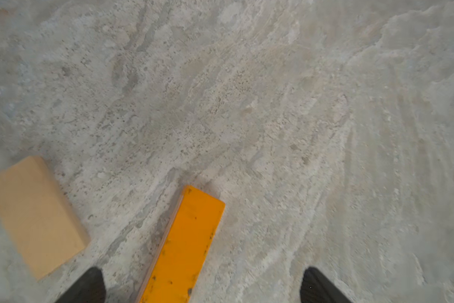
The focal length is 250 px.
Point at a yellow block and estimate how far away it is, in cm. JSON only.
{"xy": [170, 281], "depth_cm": 15.2}
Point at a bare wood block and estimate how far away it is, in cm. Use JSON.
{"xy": [30, 204], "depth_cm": 13.9}
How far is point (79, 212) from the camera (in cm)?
15.7
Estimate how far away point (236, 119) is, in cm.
18.6
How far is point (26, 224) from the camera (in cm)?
13.8
